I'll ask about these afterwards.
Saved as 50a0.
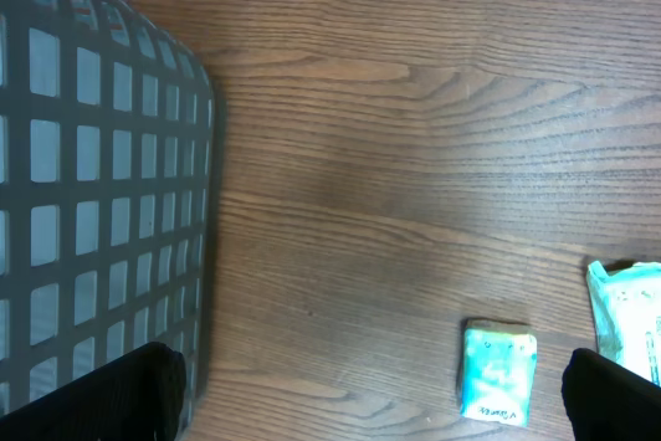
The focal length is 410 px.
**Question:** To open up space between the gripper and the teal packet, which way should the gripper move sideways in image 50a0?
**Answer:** left

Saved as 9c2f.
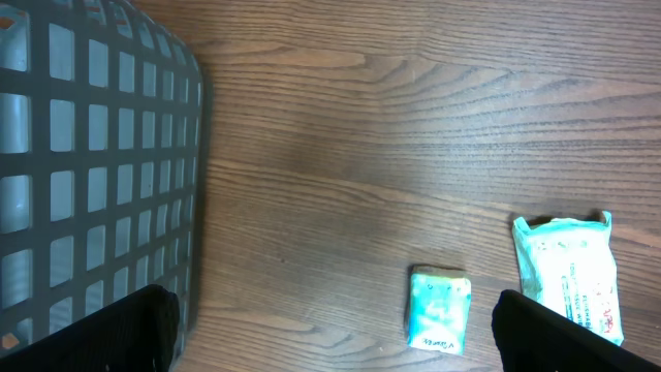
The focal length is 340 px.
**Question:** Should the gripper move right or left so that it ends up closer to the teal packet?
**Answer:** right

